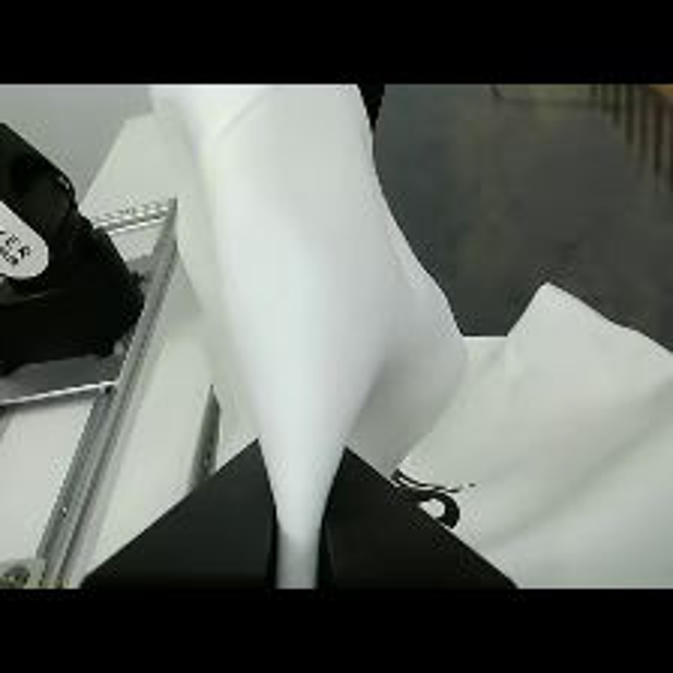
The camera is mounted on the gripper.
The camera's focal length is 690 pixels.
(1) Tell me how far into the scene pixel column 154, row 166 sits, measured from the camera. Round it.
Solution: approximately 94 cm
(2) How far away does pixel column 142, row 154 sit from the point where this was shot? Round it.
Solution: approximately 99 cm
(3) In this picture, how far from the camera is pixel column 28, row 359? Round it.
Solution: approximately 65 cm
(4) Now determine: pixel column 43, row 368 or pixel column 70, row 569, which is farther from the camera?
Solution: pixel column 43, row 368
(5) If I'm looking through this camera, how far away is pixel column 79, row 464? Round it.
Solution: approximately 56 cm
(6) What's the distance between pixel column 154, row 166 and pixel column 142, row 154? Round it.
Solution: approximately 6 cm
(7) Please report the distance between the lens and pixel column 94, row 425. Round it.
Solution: approximately 59 cm
